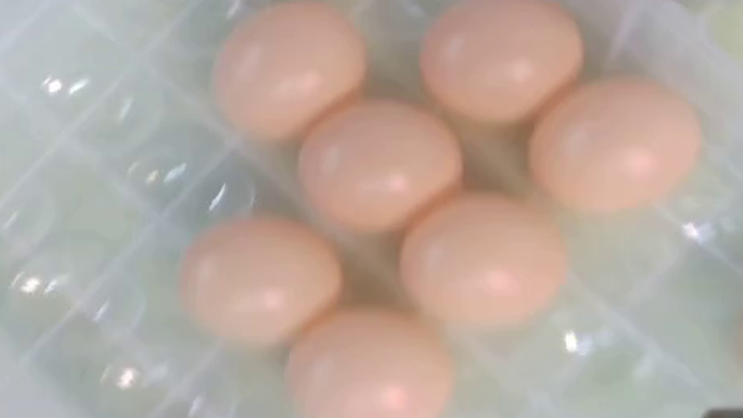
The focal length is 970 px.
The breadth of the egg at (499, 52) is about 4.8 cm.
